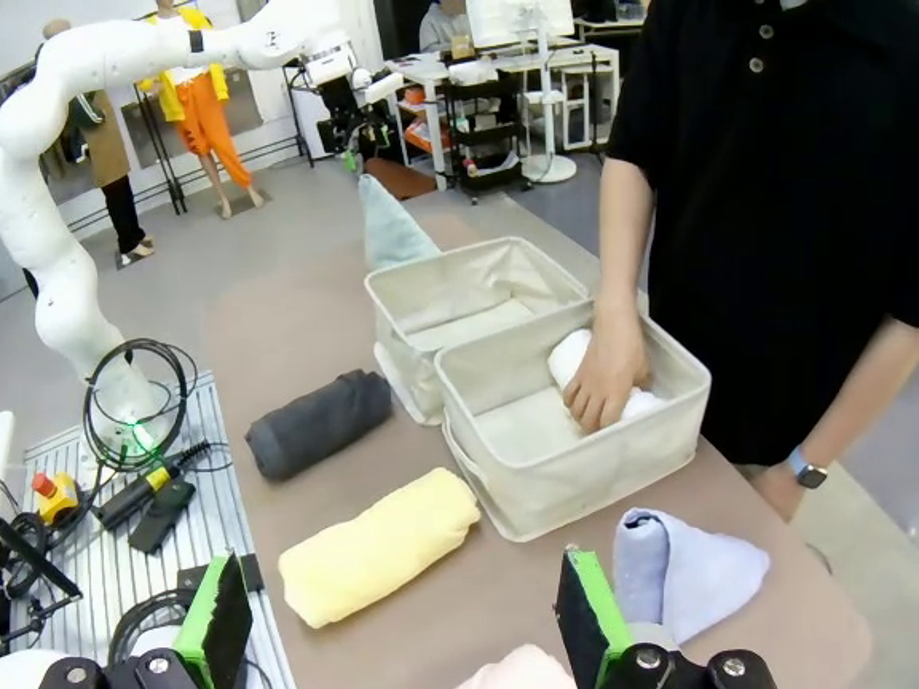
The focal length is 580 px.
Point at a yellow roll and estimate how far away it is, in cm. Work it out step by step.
Location: (361, 559)
Edges: (286, 600), (474, 498)
Size in pixels = sqrt((474 - 286)**2 + (600 - 498)**2) = 214 px
Actual size ~ 23.5 cm
Depth = focal length * actual size / size in pixels = 580 * 23.5 / 214 = 63.7 cm
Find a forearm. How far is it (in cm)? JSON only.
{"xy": [884, 367], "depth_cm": 51.4}
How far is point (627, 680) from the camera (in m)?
0.09
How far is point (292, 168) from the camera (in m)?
4.14
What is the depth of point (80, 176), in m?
3.60
